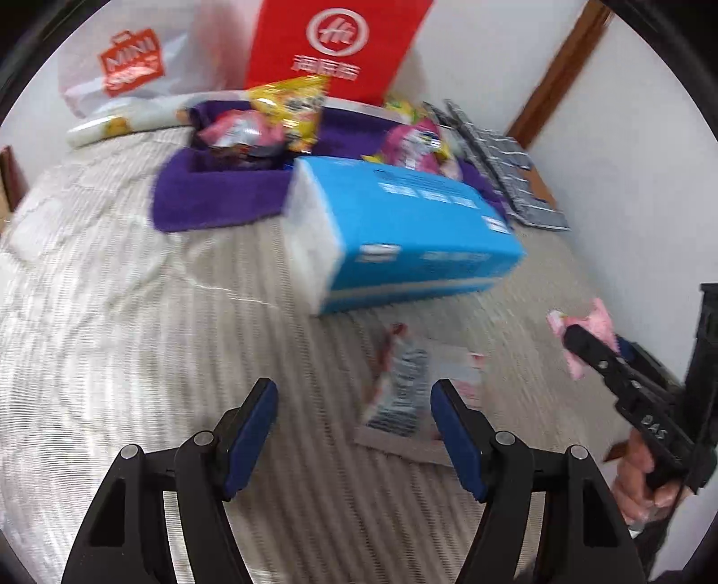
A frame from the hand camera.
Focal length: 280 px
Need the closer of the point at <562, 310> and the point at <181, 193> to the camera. The closer one is the point at <181, 193>.
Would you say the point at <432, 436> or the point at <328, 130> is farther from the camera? That's the point at <328, 130>.
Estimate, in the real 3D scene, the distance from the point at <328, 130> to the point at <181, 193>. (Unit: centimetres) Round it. About 25 centimeters.
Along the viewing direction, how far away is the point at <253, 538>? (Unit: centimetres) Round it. Maybe 8 centimeters.
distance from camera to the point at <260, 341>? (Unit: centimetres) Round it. The camera is 14 centimeters from the point at <260, 341>.
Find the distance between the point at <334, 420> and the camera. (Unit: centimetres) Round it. Around 13 centimeters.
